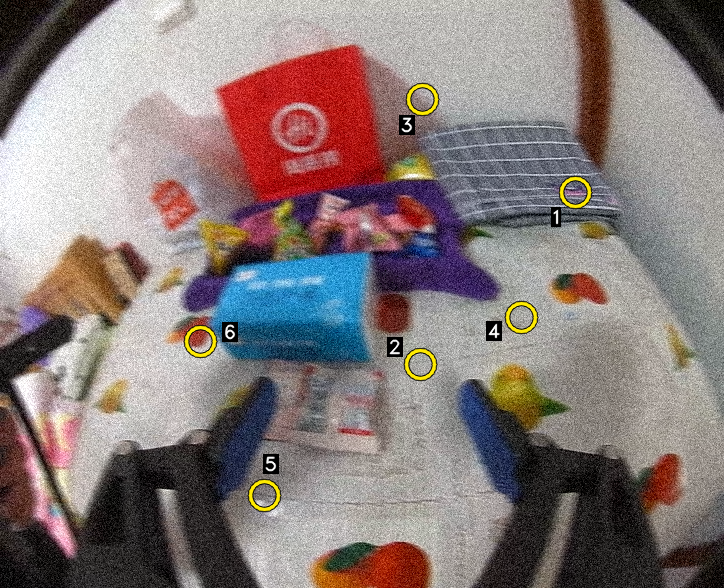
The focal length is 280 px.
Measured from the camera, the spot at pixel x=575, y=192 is 34 centimeters away.
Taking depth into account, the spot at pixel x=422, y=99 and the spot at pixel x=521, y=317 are 43 centimeters apart.
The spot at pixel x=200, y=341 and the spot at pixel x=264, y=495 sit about 21 centimeters from each other.
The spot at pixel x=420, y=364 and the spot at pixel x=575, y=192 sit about 40 centimeters from each other.
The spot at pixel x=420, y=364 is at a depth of 24 centimeters.
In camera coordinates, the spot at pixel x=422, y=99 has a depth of 41 centimeters.
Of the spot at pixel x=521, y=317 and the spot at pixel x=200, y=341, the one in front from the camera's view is the spot at pixel x=521, y=317.
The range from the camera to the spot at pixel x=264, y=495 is 18 centimeters.
